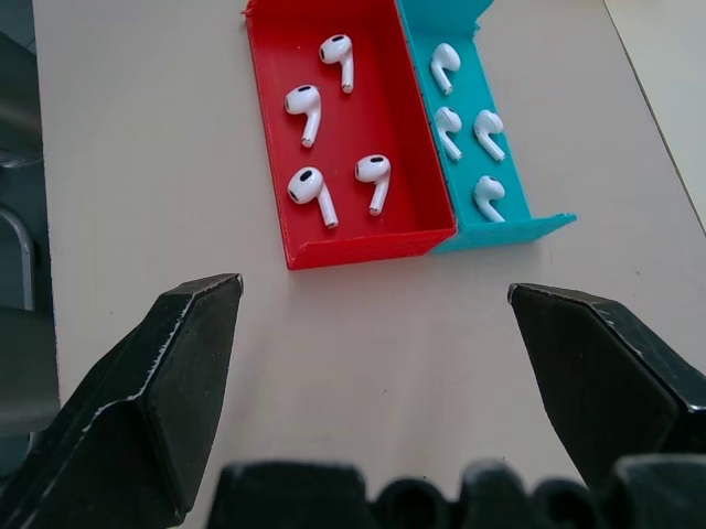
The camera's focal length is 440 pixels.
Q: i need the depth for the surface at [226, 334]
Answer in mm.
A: 93 mm
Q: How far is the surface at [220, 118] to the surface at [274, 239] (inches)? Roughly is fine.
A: 3 in
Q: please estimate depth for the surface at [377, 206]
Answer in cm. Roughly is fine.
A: 22 cm
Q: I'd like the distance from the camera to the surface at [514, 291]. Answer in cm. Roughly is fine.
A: 10 cm
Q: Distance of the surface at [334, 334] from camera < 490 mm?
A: yep
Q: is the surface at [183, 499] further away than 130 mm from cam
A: nope
